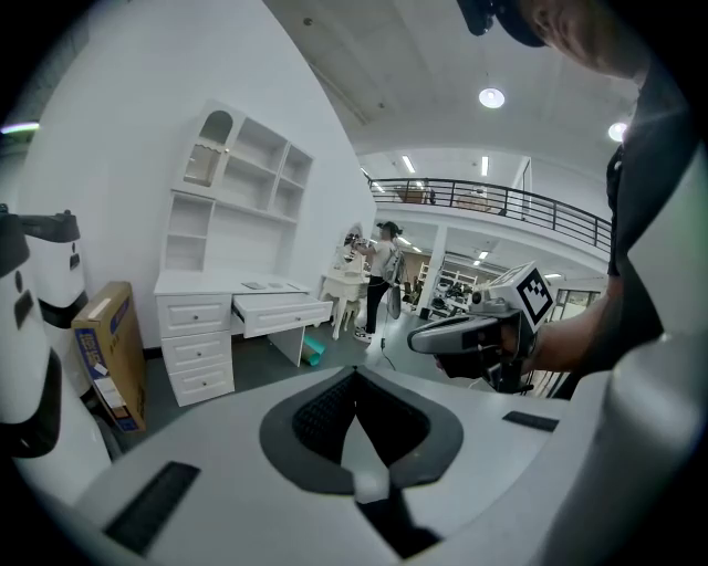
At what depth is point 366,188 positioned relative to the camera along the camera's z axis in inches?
97.73

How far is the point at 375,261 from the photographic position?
6.937 feet

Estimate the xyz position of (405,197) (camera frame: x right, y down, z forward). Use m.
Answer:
(1.548, -2.573, 4.478)

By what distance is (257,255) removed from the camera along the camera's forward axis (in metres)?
1.440

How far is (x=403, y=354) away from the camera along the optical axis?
2183 mm

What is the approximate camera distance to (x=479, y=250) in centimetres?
470.3

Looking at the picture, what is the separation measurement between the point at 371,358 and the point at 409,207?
410.4 cm

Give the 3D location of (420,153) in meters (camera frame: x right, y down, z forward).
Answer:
(2.132, -4.126, 4.235)

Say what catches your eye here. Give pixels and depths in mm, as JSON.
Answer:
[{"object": "desk", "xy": [205, 292], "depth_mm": 690}]

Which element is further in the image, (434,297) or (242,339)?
(434,297)

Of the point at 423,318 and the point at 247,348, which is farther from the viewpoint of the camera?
the point at 423,318

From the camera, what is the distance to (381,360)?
190.5cm

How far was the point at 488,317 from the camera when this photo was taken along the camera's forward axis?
0.567 ft

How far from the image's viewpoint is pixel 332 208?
2.039 meters

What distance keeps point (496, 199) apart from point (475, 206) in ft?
2.104

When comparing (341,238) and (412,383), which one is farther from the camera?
(341,238)

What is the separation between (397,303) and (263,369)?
5.813ft

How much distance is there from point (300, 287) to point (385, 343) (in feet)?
5.497
